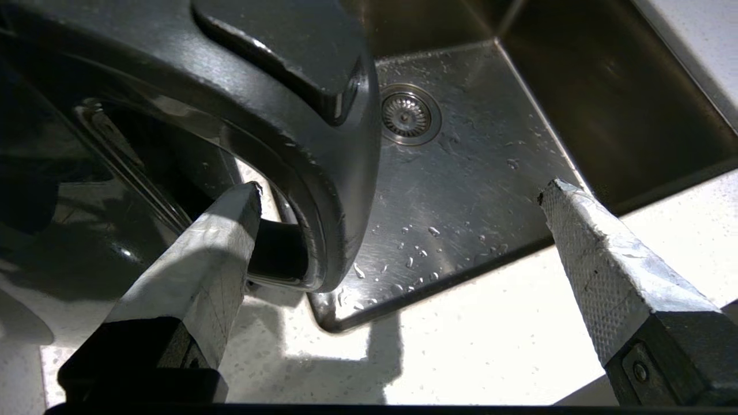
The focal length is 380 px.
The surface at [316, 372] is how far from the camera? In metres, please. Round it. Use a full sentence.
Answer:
The z-distance from the camera to the surface at [316, 372] is 0.24 m.
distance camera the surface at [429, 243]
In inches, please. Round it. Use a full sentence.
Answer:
The distance from the camera to the surface at [429, 243] is 21 in.
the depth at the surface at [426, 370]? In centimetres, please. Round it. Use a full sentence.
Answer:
Looking through the camera, the surface at [426, 370] is about 26 cm away.
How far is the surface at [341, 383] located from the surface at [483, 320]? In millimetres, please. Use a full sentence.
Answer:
The distance separating the surface at [341, 383] and the surface at [483, 320] is roughly 114 mm.
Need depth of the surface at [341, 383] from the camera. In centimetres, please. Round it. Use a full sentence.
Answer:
In camera coordinates, the surface at [341, 383] has a depth of 24 cm.
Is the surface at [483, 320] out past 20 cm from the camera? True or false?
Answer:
True
